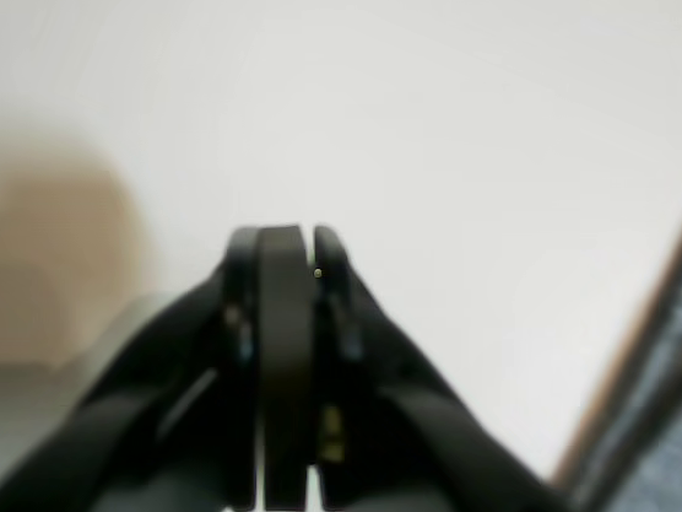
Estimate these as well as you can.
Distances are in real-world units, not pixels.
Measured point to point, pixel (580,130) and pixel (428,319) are 62 mm apart.
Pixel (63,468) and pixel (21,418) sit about 117 mm from each other.
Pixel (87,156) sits 177 mm from the camera.
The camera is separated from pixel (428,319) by 174 mm.
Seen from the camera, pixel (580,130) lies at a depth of 180 mm.
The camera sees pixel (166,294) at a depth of 172 mm.
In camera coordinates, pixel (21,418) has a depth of 167 mm.
